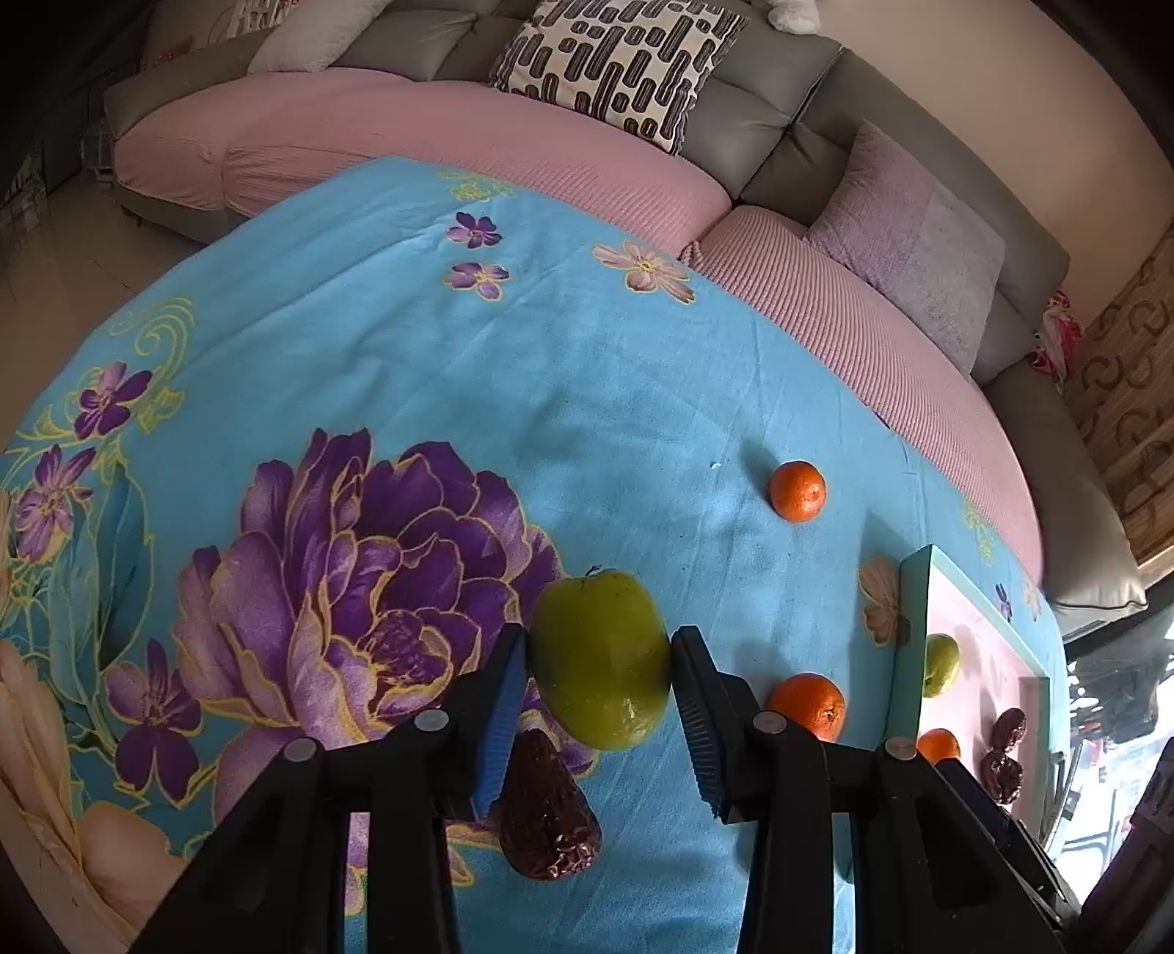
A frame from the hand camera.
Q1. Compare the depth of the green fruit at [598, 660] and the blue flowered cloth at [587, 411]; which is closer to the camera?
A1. The green fruit.

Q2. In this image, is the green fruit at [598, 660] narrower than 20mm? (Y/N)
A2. N.

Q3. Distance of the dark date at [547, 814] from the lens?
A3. Approx. 0.12m.

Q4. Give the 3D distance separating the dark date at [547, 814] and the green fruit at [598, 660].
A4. Approx. 0.06m.

